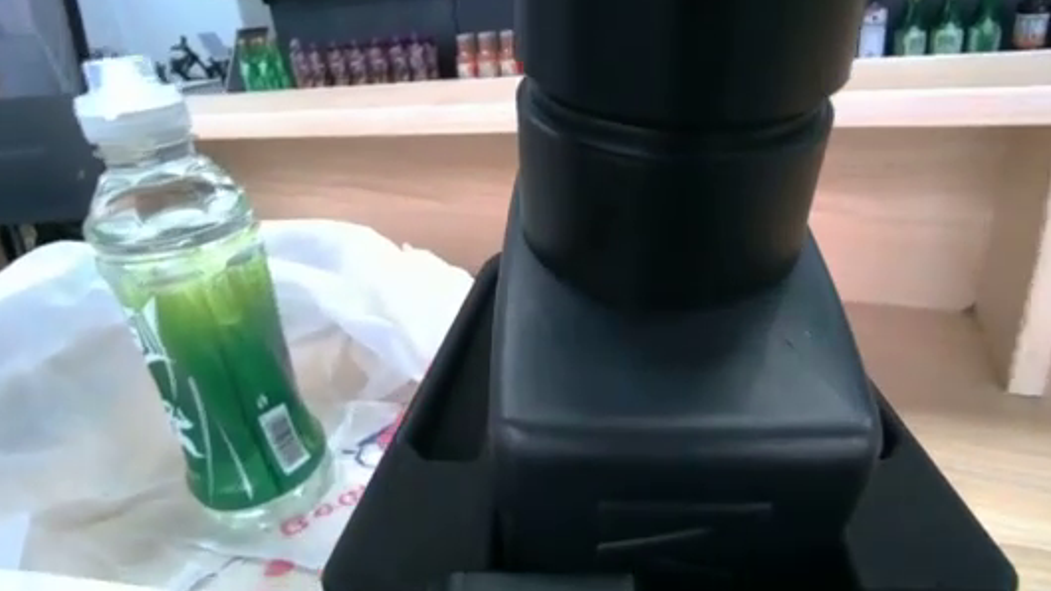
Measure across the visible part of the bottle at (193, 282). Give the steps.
Real size ≈ 21.2 cm
Endpoints: (109, 80), (289, 514)
Size in the image = sqrt((289 - 109)^2 + (514 - 80)^2) = 470 px
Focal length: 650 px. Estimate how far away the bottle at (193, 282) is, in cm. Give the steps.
Distance = focal length * real size / size in the image = 650 * 21.2 / 470 = 29.3 cm
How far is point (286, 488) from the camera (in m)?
0.324
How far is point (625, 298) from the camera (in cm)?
6.9
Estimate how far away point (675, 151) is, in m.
0.062
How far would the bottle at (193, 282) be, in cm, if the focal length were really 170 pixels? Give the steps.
Distance = focal length * real size / size in the image = 170 * 21.2 / 470 = 7.7 cm
